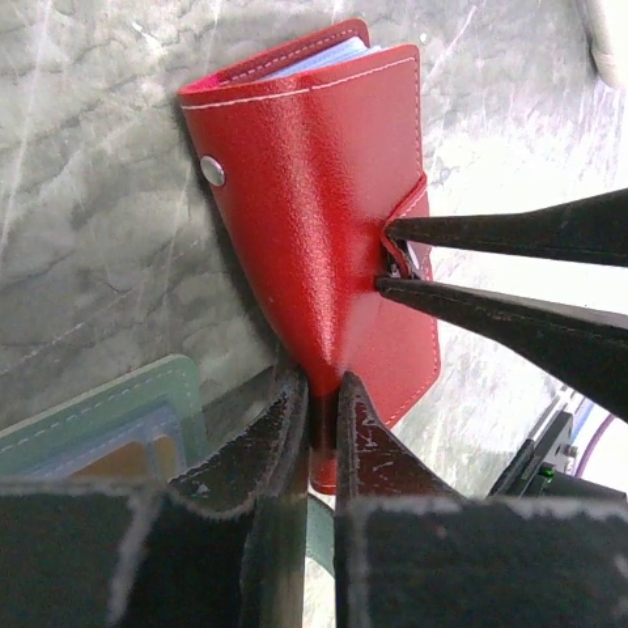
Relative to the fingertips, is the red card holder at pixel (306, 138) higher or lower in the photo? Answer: In the photo, the red card holder at pixel (306, 138) appears higher than the fingertips.
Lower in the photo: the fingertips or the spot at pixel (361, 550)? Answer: The spot at pixel (361, 550) is lower in the photo.
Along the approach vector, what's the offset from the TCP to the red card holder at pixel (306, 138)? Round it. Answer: Around 0.02 metres to go.
